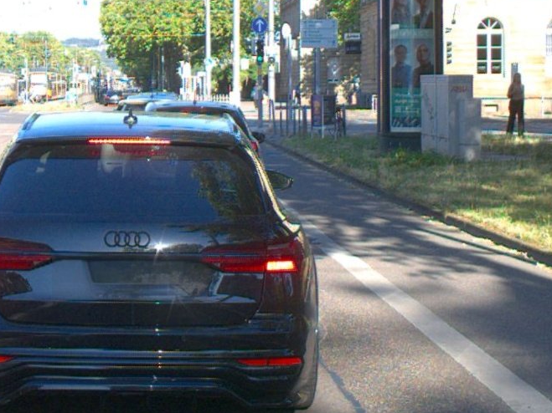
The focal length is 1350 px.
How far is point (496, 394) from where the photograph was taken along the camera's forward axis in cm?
727

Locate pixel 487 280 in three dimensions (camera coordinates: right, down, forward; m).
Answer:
(1.80, 0.59, 11.88)

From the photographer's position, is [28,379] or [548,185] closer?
[28,379]

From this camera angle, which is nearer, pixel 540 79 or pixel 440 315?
pixel 440 315

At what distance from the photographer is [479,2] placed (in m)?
65.4

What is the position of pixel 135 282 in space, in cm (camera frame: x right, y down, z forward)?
(-61, 31, 589)

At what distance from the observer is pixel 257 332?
596 centimetres

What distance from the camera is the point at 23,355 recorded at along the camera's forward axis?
5862 mm

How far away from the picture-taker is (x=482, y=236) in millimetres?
15725

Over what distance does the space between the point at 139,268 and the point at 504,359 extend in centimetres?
309

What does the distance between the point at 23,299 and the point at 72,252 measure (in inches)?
11.5

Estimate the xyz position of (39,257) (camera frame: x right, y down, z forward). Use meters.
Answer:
(-1.03, 0.21, 5.86)

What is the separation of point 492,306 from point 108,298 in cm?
508

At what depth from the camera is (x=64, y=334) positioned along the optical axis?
232 inches

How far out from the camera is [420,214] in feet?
61.4

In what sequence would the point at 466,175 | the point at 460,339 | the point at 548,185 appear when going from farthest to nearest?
1. the point at 466,175
2. the point at 548,185
3. the point at 460,339

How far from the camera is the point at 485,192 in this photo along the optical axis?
64.0ft

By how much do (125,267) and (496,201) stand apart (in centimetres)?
1283

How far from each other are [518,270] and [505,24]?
54560 mm

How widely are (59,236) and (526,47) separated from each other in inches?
2432

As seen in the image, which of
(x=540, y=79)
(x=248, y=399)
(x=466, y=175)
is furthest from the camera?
(x=540, y=79)

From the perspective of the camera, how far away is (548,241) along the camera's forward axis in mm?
13918

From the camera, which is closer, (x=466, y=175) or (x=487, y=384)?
(x=487, y=384)
